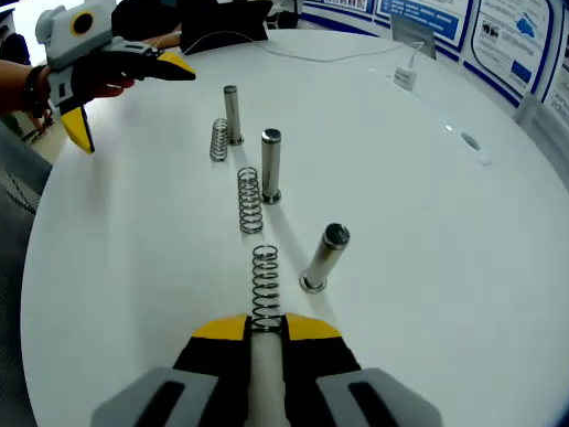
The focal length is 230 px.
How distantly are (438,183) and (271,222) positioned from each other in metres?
0.178

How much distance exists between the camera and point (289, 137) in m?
0.223

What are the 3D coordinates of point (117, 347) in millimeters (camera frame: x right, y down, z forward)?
(-101, 85, 99)

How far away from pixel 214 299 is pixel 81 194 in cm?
17.7

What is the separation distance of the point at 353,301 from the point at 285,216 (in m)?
0.076

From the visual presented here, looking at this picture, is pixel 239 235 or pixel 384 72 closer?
pixel 239 235

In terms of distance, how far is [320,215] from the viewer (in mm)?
170

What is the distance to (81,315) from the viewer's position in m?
0.104

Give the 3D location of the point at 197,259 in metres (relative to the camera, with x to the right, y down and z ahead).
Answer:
(-0.056, 0.031, 0.142)

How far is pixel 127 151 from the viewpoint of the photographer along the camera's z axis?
0.663ft

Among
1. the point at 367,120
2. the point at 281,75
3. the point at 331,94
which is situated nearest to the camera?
the point at 367,120

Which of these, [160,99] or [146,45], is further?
[160,99]

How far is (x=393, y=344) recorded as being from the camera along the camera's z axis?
116 millimetres

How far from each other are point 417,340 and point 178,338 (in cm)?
14.8

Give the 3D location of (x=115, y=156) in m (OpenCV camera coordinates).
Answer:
(-0.182, -0.061, 0.197)

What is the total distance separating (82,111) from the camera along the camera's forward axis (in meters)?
0.123

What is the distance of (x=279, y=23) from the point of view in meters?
1.722

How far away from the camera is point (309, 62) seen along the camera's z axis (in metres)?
0.378

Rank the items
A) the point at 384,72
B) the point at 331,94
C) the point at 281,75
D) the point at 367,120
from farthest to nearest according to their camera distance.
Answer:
the point at 384,72 > the point at 281,75 > the point at 331,94 > the point at 367,120

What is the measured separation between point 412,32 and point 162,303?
1723mm

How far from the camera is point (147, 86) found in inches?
12.09

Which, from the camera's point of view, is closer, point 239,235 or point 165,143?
point 239,235

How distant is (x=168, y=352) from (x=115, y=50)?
0.914 feet
